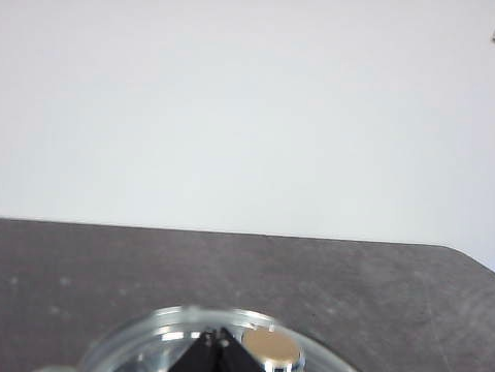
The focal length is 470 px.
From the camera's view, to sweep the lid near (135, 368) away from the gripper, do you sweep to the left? yes
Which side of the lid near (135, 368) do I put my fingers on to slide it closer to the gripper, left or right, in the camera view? left
